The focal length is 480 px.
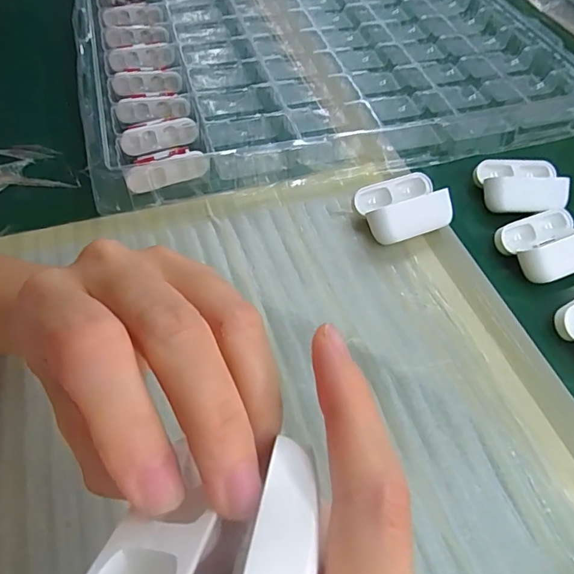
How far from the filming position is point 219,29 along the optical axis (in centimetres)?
52.5

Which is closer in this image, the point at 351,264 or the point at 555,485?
the point at 555,485

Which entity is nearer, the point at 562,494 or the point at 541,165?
the point at 562,494

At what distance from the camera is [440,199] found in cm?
34.9

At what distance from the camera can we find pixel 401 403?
0.281m

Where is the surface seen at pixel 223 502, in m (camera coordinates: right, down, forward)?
(-0.013, 0.046, 0.105)

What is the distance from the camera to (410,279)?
34.0cm

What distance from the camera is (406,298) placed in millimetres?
328

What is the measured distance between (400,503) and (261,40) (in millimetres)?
516

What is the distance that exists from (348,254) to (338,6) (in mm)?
389

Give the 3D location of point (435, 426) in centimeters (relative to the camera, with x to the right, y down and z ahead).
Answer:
(8.3, 7.8, 27.5)

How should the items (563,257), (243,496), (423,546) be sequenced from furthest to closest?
(563,257) → (423,546) → (243,496)

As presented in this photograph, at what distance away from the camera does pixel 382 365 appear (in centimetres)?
29.3

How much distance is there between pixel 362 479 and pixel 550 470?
0.706 feet

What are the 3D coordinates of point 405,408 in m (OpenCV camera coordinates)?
(0.067, 0.069, 0.280)

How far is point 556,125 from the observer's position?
1.441 ft

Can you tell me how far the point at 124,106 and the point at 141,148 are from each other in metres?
0.055

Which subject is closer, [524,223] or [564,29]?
[524,223]

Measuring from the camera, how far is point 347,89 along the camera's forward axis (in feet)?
1.488

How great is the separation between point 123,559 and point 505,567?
21.1 centimetres

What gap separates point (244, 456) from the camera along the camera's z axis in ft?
0.350

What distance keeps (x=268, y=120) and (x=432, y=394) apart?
0.855ft

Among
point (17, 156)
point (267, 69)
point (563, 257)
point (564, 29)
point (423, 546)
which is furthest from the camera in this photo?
point (564, 29)
